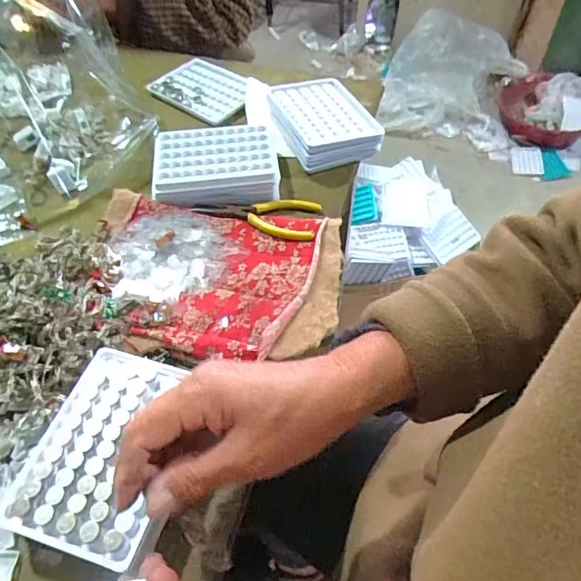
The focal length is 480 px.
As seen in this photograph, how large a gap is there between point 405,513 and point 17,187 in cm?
48.7

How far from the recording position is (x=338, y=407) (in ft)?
0.846

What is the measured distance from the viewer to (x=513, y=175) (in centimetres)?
166.2

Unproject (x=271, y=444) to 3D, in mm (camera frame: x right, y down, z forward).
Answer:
(-10, 79, 247)

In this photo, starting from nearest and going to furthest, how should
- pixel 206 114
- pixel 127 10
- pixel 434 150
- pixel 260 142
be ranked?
pixel 260 142
pixel 206 114
pixel 127 10
pixel 434 150

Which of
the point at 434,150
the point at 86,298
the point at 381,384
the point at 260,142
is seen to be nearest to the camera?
the point at 381,384

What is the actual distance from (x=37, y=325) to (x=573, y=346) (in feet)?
1.227

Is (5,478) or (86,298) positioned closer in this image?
(5,478)

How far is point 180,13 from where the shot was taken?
77.7cm

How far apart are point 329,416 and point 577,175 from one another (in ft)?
5.735

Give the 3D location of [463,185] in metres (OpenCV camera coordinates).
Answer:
(0.570, -0.345, 1.582)

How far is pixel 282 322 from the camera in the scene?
1.287 ft

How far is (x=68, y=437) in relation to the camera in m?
0.322

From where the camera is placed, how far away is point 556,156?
167.5 cm

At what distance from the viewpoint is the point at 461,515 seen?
197 mm

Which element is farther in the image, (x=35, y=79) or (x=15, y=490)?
(x=35, y=79)

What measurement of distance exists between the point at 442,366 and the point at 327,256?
195 mm

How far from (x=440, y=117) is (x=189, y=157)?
4.957ft

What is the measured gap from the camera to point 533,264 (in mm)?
294

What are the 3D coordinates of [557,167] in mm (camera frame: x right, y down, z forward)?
(918, -422, 1650)

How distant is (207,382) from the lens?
0.820ft

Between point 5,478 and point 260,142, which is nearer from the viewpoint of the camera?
point 5,478

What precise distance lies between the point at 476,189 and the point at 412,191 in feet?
2.186
